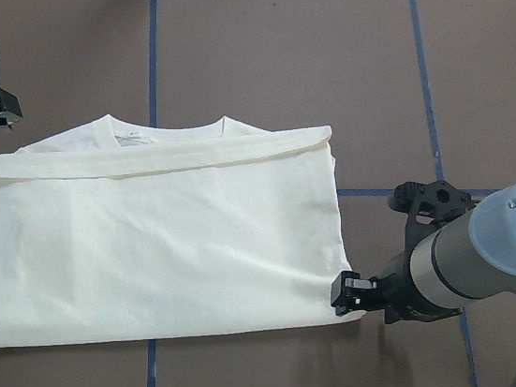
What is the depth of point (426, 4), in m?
1.018
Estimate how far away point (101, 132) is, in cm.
92.4
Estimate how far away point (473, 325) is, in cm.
83.4
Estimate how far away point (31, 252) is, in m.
0.847
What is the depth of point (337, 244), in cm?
85.9
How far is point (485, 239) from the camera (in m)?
0.522
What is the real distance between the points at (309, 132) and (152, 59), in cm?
26.1
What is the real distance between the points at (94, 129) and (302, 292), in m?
0.370
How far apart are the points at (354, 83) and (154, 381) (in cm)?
53.3
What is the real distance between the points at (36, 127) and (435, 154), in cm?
56.9
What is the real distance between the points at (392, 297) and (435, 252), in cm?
9.4
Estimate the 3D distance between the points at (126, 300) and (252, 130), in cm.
30.6
